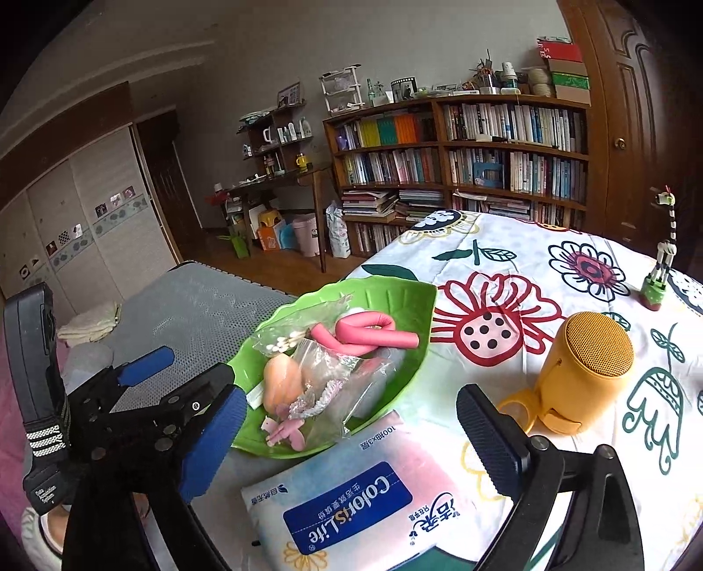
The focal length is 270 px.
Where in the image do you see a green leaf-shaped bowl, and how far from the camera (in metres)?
(396, 292), 0.305 metres

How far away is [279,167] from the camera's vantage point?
2.11 metres

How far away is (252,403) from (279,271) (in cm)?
204.8

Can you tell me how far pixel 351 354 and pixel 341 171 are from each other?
5.955ft

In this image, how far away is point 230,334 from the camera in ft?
2.96

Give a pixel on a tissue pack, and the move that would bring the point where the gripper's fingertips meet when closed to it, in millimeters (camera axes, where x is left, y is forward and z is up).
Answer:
[352,496], offset (2, -3, -69)

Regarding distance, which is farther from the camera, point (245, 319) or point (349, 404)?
point (245, 319)

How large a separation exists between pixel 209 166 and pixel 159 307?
2845mm

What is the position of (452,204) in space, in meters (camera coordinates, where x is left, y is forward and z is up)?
(-0.558, 1.379, 0.597)

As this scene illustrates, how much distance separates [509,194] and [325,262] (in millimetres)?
1334

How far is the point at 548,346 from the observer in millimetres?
222

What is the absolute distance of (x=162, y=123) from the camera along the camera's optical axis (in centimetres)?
288.8

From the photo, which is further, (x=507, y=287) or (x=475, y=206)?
(x=475, y=206)

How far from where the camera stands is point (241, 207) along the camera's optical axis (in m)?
2.57

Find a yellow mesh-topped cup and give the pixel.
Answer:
(584, 369)

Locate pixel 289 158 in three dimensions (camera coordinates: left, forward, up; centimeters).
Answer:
(54.6, 200.0, 128.1)

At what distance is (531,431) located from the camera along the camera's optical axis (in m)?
0.17

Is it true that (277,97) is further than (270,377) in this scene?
Yes

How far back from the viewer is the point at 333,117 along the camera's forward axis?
1444 mm

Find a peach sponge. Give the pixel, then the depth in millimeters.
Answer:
[280, 382], 217 millimeters

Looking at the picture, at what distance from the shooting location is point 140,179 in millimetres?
2024
